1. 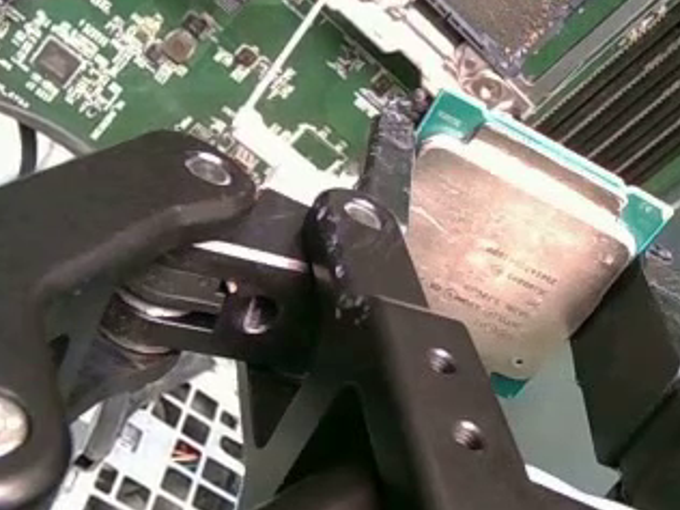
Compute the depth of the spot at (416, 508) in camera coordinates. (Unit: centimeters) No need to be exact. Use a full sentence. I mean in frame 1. The distance between the lens and the spot at (416, 508) is 7 cm.
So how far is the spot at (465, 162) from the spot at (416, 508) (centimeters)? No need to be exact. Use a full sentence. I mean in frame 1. In the real scene, the spot at (465, 162) and the spot at (416, 508) are separated by 7 cm, point to point.
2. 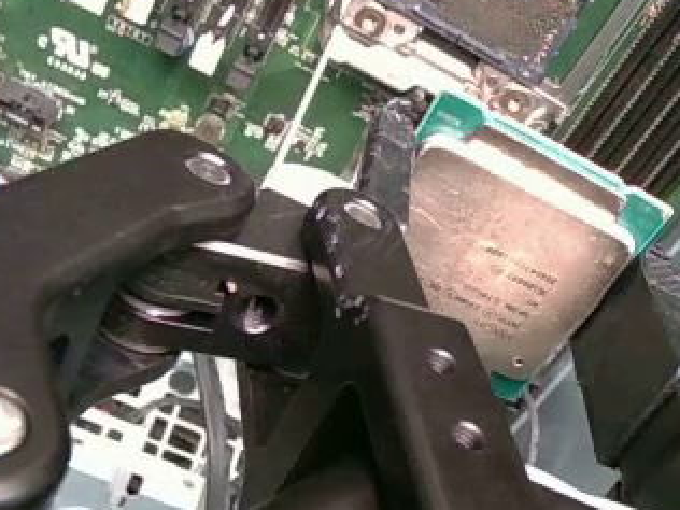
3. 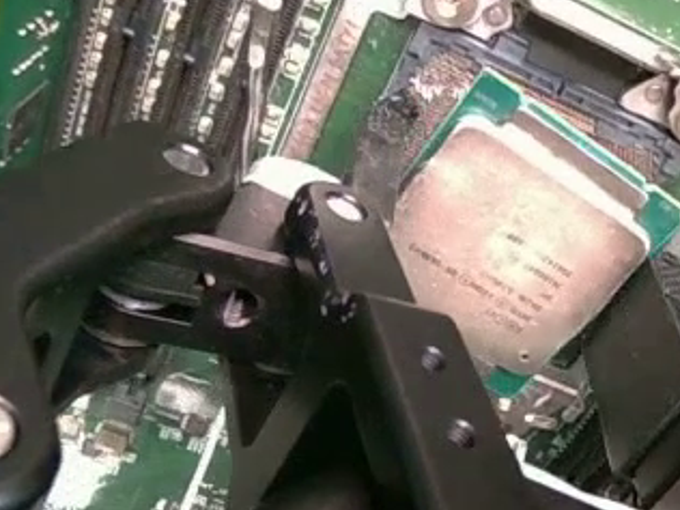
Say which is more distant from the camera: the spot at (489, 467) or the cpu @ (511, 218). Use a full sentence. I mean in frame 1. Of the spot at (489, 467) and the cpu @ (511, 218), the more distant from the viewpoint is the cpu @ (511, 218).
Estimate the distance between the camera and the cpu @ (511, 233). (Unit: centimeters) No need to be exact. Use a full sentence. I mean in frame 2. The cpu @ (511, 233) appears at a camera distance of 14 cm.
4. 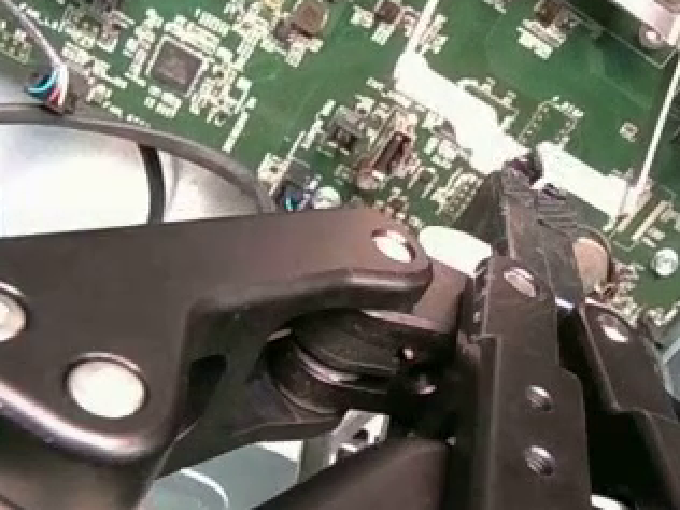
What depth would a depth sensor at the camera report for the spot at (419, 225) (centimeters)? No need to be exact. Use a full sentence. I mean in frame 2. From the look of it, the spot at (419, 225) is 14 cm from the camera.
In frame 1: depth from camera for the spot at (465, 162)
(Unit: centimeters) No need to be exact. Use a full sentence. Relative to the camera, the spot at (465, 162) sits at a depth of 13 cm.
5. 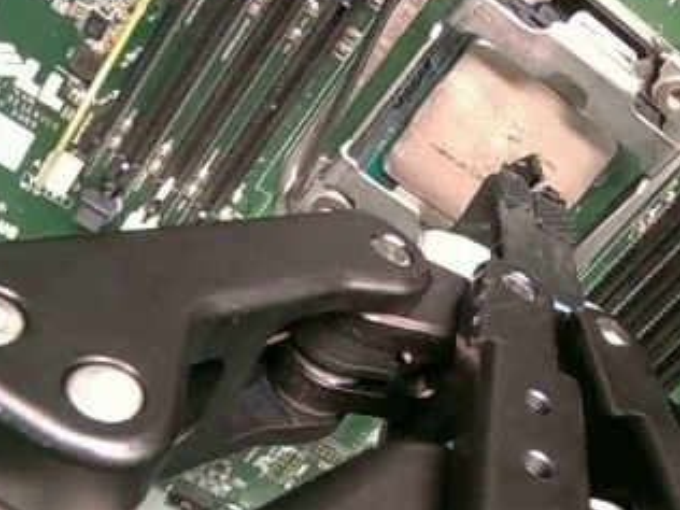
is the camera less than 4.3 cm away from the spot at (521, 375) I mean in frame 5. no
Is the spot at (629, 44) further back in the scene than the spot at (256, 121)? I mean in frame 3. no
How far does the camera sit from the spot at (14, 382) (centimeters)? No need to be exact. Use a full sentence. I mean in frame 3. The estimated depth of the spot at (14, 382) from the camera is 7 cm.
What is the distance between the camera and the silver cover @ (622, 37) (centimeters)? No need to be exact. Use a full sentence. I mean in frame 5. The z-distance from the camera to the silver cover @ (622, 37) is 18 cm.
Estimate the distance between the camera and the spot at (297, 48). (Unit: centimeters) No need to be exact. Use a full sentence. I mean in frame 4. The estimated depth of the spot at (297, 48) from the camera is 22 cm.
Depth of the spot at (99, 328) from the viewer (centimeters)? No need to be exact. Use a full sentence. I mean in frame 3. The estimated depth of the spot at (99, 328) from the camera is 10 cm.
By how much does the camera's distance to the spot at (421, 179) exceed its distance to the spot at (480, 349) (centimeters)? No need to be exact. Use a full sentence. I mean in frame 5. Along the optical axis, the spot at (421, 179) is offset behind the spot at (480, 349) by 10 cm.
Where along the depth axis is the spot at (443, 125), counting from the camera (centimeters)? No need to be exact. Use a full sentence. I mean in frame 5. Seen from the camera, the spot at (443, 125) lies at a depth of 19 cm.
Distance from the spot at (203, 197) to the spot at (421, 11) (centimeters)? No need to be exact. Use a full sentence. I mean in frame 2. The estimated distance from the spot at (203, 197) to the spot at (421, 11) is 15 cm.
